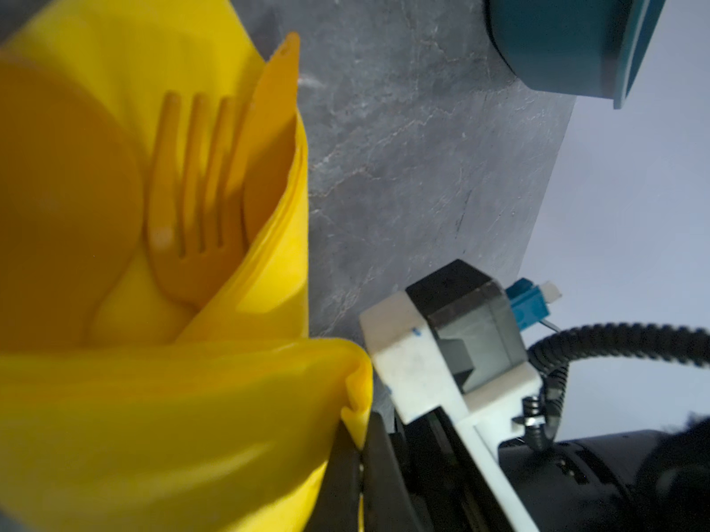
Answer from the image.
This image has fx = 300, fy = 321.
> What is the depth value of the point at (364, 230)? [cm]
13.4
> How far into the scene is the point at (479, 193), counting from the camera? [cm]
23.5
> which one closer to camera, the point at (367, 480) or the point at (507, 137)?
point at (367, 480)
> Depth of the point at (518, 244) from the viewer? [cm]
43.8
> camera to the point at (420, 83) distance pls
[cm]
13.1
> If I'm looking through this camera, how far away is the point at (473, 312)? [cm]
8.7
